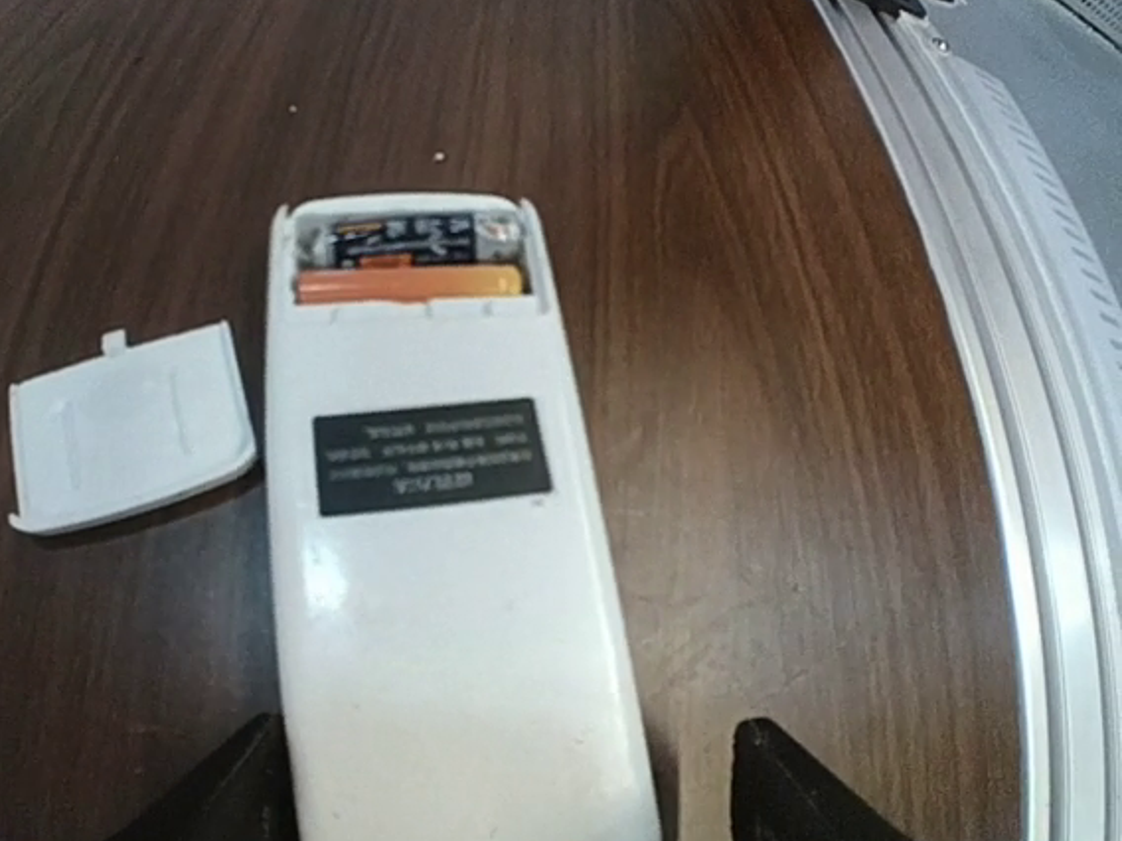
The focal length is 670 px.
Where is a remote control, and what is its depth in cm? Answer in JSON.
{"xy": [451, 630], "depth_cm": 9.2}
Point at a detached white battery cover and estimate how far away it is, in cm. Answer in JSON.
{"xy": [125, 425], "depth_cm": 11.2}
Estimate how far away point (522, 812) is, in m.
0.082
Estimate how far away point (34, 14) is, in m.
0.161
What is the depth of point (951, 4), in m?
0.306
